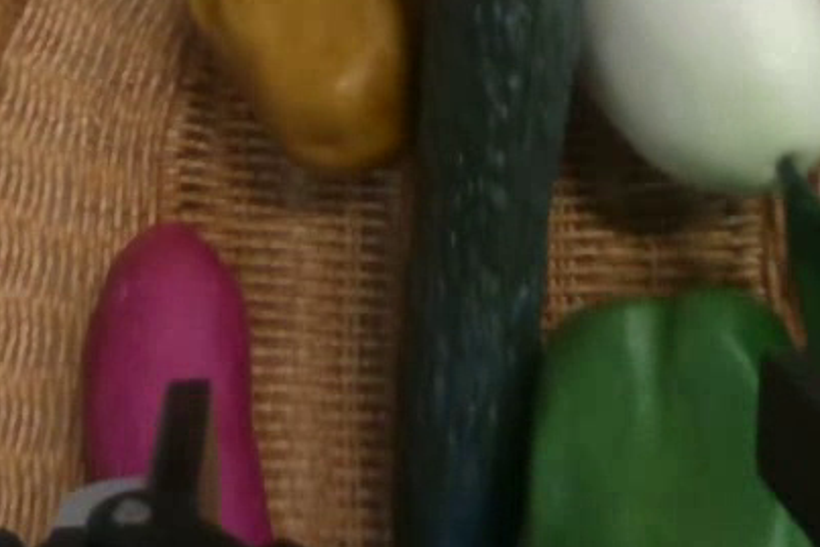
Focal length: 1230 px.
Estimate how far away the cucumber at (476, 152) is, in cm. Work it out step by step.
Physical size ≈ 3.4 cm
Edges: (418, 145), (557, 164)
Size in the image = √((557 − 418)² + (164 − 145)²) = 140 px
Depth = focal length × physical size / size in the image = 1230 × 3.4 / 140 = 29.9 cm
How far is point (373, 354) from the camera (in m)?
0.36
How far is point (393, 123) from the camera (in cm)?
33.1
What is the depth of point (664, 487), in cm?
26.9
